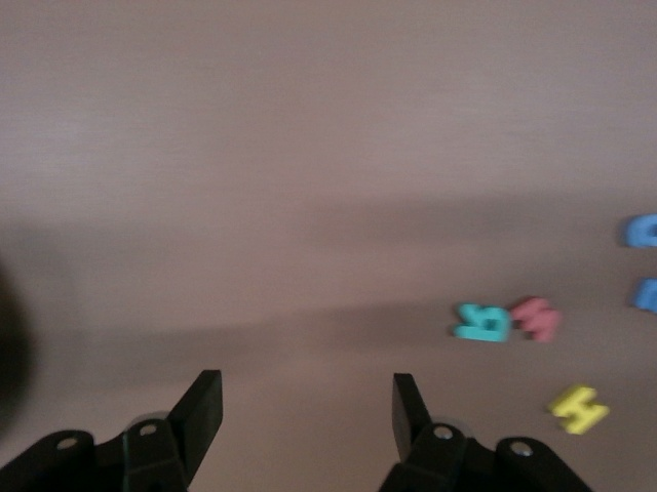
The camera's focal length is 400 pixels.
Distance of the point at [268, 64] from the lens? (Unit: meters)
0.244 meters.
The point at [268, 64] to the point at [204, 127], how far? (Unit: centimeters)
5.6 centimeters.
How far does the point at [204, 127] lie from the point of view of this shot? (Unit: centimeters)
24.6 centimeters.
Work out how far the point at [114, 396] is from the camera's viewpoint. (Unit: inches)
10.5 inches.
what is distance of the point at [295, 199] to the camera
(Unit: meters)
0.260 meters.
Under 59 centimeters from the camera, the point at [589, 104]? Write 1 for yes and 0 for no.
1
